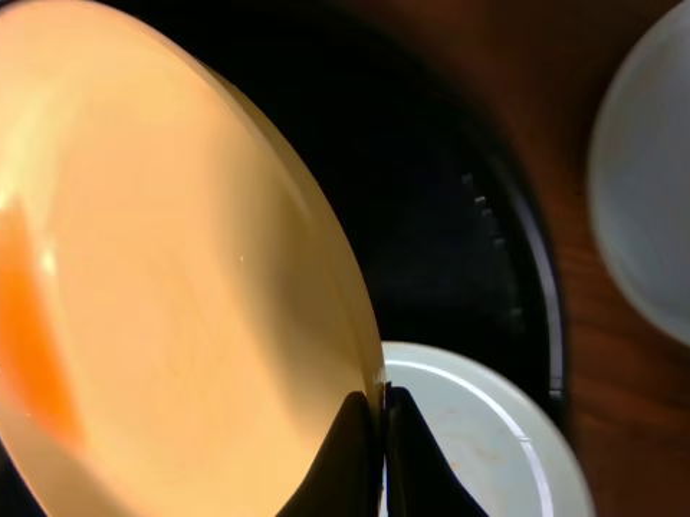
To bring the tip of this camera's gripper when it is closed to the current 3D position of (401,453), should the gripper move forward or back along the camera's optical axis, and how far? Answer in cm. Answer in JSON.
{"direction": "back", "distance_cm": 2.4}

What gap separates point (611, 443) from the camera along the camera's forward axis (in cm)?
24.9

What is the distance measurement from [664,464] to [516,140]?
0.201 metres

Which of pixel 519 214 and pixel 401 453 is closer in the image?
pixel 401 453

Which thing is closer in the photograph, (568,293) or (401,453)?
(401,453)

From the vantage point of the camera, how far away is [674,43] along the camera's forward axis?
0.228 meters

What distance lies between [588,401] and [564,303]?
0.057 metres

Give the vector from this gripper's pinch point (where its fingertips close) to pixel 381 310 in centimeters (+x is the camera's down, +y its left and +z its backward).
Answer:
(-0.9, -1.4, -13.6)

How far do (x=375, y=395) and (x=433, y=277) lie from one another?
14.3 cm

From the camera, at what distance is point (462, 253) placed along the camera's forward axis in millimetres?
230

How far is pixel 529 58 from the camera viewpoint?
0.225m

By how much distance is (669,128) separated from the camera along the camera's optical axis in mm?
232

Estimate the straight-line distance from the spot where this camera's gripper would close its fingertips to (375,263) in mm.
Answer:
137

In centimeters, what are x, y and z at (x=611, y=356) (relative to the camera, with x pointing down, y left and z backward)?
(5.3, -14.4, -24.4)

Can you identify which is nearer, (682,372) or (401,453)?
(401,453)

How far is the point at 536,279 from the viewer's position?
23.3 centimetres

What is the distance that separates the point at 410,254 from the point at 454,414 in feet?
0.281

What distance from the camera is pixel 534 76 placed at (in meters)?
0.226

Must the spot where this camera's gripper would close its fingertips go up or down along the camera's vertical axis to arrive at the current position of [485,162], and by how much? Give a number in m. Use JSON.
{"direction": "up", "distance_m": 0.082}

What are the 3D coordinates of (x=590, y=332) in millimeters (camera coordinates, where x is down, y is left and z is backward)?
(39, -130, -241)

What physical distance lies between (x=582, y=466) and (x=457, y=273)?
0.131 meters

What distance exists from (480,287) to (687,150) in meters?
0.132

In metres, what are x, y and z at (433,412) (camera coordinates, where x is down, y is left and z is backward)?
(0.079, -0.045, -0.236)

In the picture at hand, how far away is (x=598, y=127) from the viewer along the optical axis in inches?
9.05

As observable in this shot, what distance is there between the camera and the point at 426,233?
228mm
